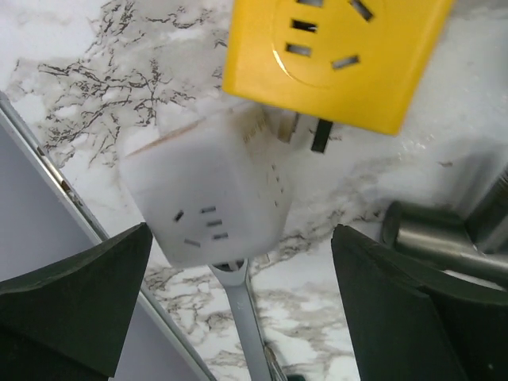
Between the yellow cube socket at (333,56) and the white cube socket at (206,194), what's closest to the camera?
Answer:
Comparing the yellow cube socket at (333,56) with the white cube socket at (206,194), the nearer to the camera is the yellow cube socket.
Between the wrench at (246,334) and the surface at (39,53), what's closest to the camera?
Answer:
Comparing the wrench at (246,334) with the surface at (39,53), the nearer to the camera is the surface at (39,53).
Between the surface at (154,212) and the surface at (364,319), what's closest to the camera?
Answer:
Comparing the surface at (154,212) with the surface at (364,319), the nearer to the camera is the surface at (364,319).
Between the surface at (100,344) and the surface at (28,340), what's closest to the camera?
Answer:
Comparing the surface at (100,344) with the surface at (28,340), the nearer to the camera is the surface at (28,340).
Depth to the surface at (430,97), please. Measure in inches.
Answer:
The scene depth at the surface at (430,97) is 5.4 inches.
